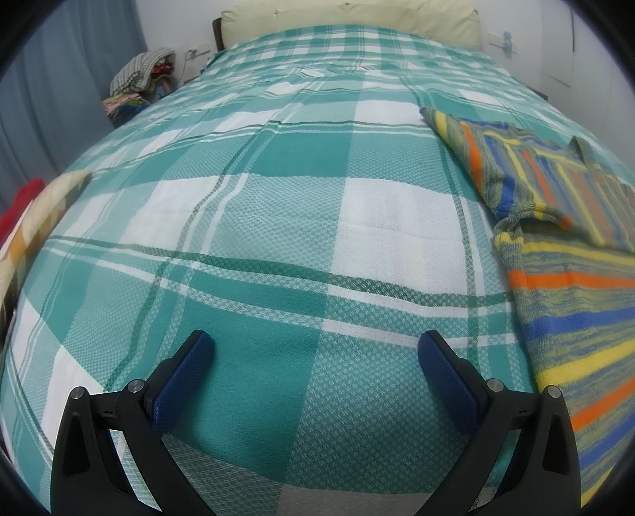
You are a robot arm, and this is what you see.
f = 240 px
Does the point at column 337, row 230 appear closer to the camera than the point at column 385, row 104 in this picture? (Y/N)
Y
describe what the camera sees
A two-fingered gripper is open over a bed with a plaid cover, with a multicolored striped cloth item lying on the right and more fabric piled at the left and in the back.
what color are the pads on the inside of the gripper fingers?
dark blue
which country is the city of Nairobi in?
Kenya
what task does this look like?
probably handling or folding laundry on a bed
